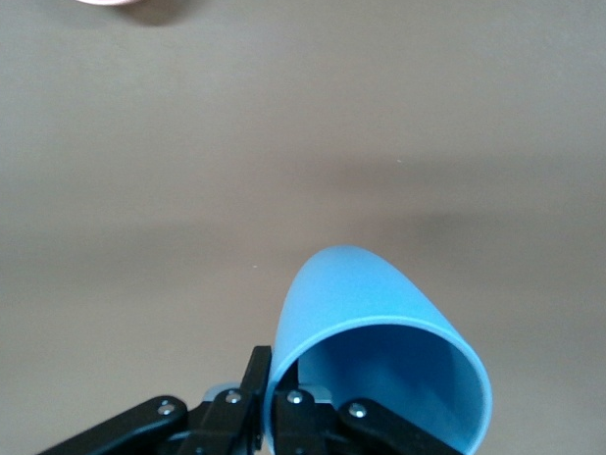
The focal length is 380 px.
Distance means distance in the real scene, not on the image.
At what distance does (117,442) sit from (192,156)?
0.340 metres

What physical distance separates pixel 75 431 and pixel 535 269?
648 millimetres

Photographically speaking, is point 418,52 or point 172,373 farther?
point 172,373

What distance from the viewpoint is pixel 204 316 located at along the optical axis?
46.5 cm

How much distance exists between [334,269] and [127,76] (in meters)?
0.318

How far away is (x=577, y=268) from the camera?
45.5 centimetres

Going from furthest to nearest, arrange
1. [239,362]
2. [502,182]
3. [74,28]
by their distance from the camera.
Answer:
[239,362] > [502,182] > [74,28]

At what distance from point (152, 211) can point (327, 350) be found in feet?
0.937

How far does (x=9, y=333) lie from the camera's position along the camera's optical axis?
1.533 ft

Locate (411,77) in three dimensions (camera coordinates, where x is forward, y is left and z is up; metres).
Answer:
(0.379, -0.108, 0.149)

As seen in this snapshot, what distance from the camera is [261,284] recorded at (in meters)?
0.452

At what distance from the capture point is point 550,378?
51.0 centimetres

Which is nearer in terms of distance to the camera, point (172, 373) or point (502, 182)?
point (502, 182)

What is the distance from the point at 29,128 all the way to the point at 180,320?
0.264 meters

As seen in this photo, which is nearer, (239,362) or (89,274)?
(89,274)

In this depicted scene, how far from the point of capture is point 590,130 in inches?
15.78

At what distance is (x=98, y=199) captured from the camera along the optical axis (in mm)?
413

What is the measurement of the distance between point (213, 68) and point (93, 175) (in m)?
0.172

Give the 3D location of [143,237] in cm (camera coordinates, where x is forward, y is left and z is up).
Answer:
(42.9, 18.1, -1.2)

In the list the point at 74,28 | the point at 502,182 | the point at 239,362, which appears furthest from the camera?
the point at 239,362

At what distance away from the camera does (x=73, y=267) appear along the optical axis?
1.441ft

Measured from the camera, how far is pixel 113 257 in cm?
43.6

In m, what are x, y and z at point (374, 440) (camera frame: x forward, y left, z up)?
(0.097, -0.018, -0.055)
